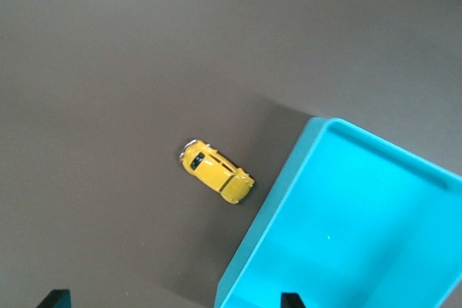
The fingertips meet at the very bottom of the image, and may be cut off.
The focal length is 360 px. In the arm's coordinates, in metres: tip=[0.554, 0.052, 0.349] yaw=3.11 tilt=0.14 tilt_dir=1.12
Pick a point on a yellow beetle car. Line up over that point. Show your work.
Yellow beetle car: pixel (201, 159)
Spot straight below the gripper: (205, 157)
Error right in the image ≈ -0.006 m
Error up in the image ≈ -0.004 m
Image right, in the arm's axes = (cos(yaw), sin(yaw)) = (cos(3.11), sin(3.11)) = (-1.000, 0.032)
Image up, in the arm's axes = (-sin(yaw), cos(yaw)) = (-0.032, -1.000)
Move = error right × image right + error up × image up = -0.006 × (-1.000, 0.032) + (-0.004) × (-0.032, -1.000) = (0.006, 0.004) m
Target = tip + move = (0.554, 0.052) + (0.006, 0.004) = (0.560, 0.056) m
Distance to move = √(0.006² + 0.004²) = 0.007 m
Already lined up (within 0.02 m)? 0.007 < 0.02, so yes
